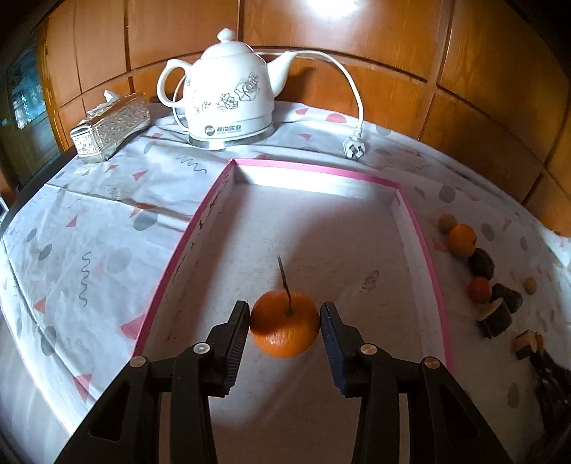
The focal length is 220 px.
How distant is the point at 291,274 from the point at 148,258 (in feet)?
0.422

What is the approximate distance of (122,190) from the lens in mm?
237

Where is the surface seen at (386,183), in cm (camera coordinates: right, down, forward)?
(11.3, -7.1, 21.5)

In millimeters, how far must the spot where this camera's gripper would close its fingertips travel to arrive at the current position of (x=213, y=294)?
55

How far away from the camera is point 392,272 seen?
173 mm

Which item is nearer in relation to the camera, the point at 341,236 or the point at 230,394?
the point at 230,394

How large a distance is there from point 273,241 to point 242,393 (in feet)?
0.400

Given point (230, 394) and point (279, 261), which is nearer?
point (230, 394)

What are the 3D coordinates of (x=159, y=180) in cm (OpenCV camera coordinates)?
(-16.4, -9.1, 24.7)

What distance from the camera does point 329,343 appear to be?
0.094m

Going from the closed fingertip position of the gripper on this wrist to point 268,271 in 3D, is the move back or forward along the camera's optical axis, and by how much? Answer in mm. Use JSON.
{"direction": "forward", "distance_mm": 37}

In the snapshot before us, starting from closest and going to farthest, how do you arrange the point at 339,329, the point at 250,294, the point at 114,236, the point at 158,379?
1. the point at 158,379
2. the point at 339,329
3. the point at 250,294
4. the point at 114,236

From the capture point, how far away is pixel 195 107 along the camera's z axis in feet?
0.855

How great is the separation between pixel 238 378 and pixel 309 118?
16.23 inches

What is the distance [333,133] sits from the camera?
35.5 centimetres

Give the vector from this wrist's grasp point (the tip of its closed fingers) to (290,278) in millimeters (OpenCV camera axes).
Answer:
(5, -12, 34)

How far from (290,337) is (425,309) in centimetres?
10.9

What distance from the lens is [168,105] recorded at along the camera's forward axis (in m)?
0.281

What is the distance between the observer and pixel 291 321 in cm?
11.0

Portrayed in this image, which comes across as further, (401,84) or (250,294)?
(401,84)

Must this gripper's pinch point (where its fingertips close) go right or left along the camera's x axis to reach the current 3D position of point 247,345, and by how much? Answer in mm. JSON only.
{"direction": "left", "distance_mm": 23}

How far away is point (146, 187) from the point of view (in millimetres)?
239

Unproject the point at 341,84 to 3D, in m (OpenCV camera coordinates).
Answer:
(0.112, -0.317, 0.326)

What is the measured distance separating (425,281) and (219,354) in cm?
15.5

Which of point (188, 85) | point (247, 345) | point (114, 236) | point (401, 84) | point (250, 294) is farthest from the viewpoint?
point (401, 84)

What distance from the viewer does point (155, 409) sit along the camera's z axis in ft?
0.170

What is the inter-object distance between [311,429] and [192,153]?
1.123ft
